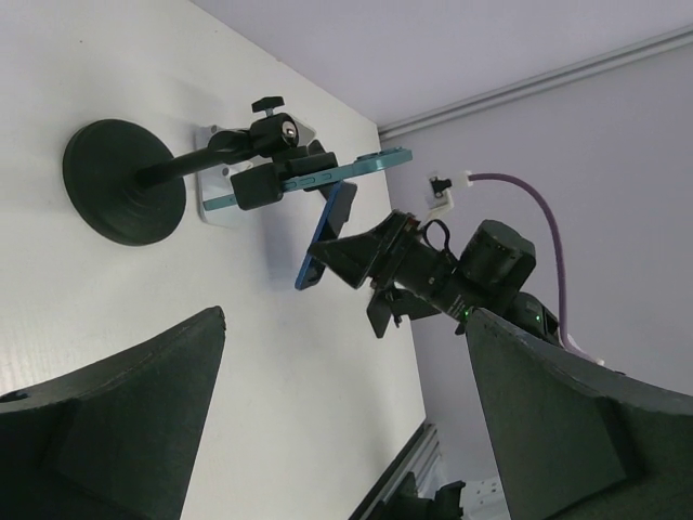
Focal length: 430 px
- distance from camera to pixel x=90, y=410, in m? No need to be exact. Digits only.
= 0.07
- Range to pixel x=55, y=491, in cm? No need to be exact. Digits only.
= 7
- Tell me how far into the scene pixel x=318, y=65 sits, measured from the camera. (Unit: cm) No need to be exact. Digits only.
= 69
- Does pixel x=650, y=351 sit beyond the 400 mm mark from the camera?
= Yes.
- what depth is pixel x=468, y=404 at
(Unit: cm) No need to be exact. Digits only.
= 100
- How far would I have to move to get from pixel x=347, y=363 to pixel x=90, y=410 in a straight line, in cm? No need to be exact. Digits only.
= 64
